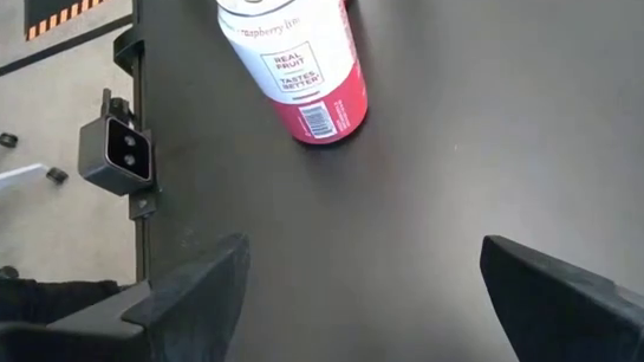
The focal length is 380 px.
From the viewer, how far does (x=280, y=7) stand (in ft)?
0.587

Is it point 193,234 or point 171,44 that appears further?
point 171,44

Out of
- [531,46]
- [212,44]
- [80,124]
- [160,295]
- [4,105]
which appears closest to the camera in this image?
[160,295]

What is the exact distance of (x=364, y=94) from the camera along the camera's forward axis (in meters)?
0.266

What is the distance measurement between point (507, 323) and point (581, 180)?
0.176 m

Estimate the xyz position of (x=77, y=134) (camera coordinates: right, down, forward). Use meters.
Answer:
(-1.009, -0.192, 1.590)

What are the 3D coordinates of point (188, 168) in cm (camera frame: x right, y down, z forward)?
(-10.7, -1.0, 30.8)

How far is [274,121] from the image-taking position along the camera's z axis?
0.304m

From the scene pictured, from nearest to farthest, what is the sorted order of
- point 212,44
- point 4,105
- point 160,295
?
point 160,295, point 212,44, point 4,105

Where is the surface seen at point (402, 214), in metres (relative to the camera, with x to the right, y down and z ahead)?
(0.052, 0.022, 0.246)

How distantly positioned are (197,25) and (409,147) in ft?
0.824

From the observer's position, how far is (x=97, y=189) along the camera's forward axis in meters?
1.428

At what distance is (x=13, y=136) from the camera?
166.6cm

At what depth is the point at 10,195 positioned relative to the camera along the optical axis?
155.1 centimetres

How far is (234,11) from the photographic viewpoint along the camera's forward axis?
0.604 ft

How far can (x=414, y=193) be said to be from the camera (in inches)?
9.82

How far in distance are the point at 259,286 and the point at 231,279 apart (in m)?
0.170

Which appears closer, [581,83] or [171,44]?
[581,83]

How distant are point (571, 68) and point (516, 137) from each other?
0.066 metres

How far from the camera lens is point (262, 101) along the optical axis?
12.44 inches

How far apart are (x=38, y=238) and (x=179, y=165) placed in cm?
146.0

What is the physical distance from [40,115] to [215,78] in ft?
5.897

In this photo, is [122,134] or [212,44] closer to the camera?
[122,134]
